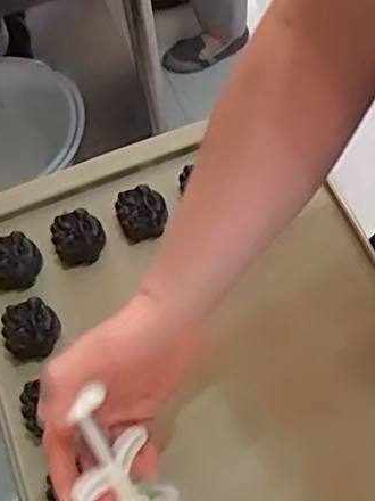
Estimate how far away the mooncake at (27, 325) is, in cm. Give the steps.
Endpoints: (31, 297), (31, 361)
Actual size ≈ 6.3 cm
Size in pixels = 361 − 297 = 64 px
Focal length ≈ 640 px
Distance = focal length × actual size / size in pixels = 640 × 6.3 / 64 = 63.0 cm
